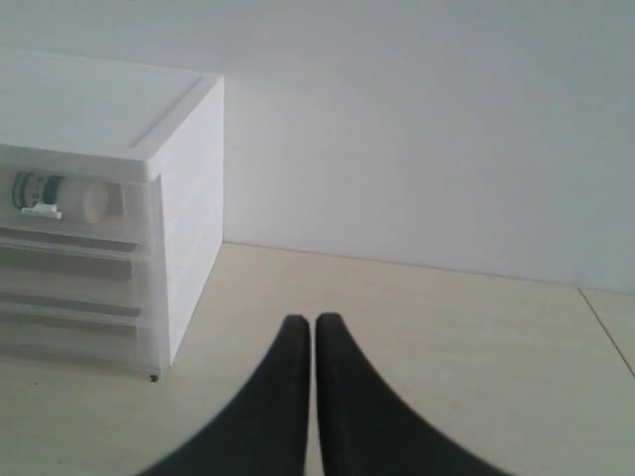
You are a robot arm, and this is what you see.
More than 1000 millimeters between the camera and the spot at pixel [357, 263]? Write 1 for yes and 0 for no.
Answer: 0
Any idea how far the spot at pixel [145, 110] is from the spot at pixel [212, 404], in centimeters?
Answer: 28.4 centimeters
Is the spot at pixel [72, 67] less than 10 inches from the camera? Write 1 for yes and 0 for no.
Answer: 0
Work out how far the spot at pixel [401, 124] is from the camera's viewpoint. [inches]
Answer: 23.5 inches
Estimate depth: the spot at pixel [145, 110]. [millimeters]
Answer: 456 millimeters
